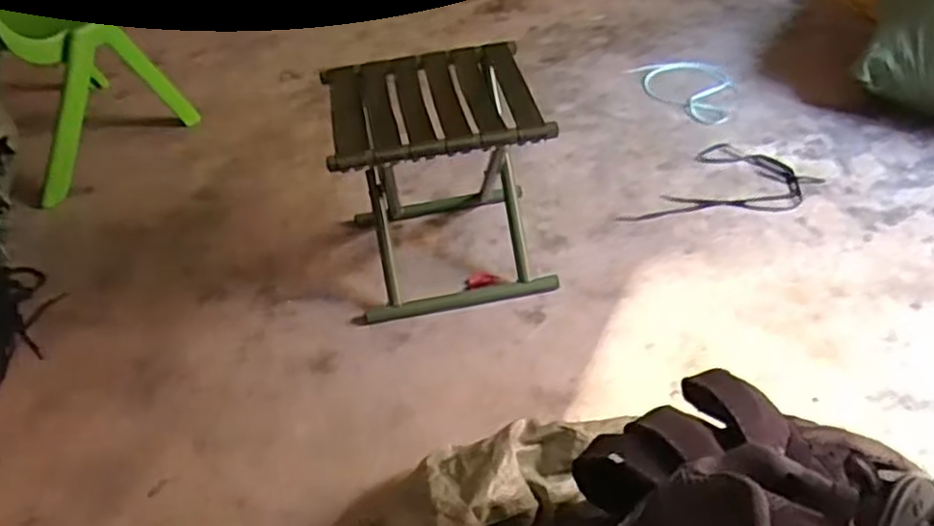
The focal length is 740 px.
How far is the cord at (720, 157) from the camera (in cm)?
130.9
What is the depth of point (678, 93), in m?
1.552
